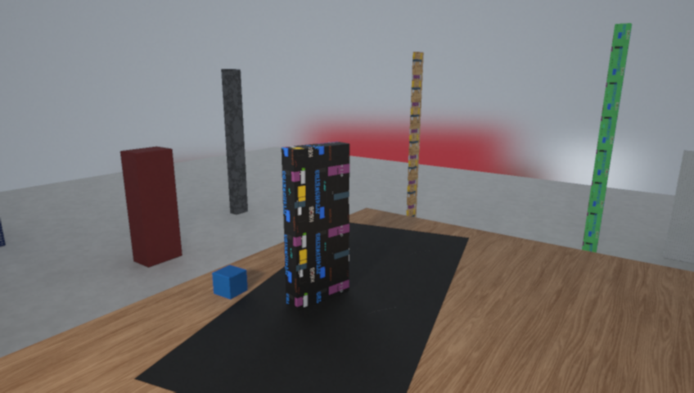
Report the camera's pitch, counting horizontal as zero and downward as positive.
15 degrees

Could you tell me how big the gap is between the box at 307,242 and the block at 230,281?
3 in

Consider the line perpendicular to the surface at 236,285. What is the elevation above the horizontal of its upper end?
0 degrees

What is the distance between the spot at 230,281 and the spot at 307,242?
6 in

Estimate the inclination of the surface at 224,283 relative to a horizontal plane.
90 degrees

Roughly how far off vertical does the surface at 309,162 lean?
0 degrees

